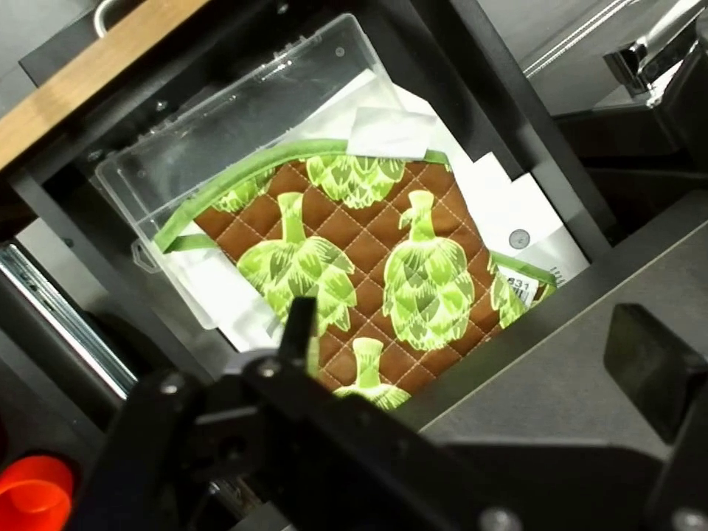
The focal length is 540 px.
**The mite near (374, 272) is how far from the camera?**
~33.0 cm

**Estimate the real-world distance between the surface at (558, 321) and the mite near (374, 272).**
~11.0 cm

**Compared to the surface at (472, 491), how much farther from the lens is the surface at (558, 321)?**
~20.4 cm

